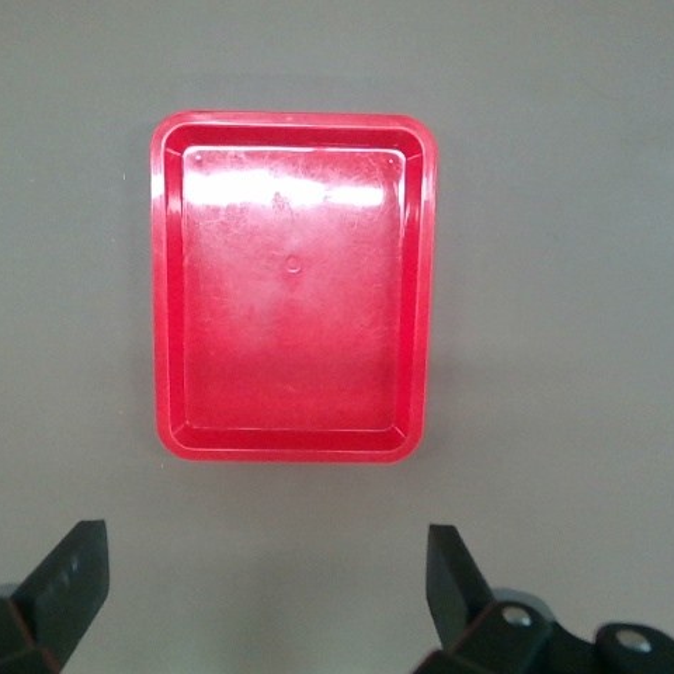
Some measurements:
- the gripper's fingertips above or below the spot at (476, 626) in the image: above
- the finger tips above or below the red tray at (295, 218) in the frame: below
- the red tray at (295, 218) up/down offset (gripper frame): up 0.13 m
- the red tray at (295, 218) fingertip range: 0.41 m
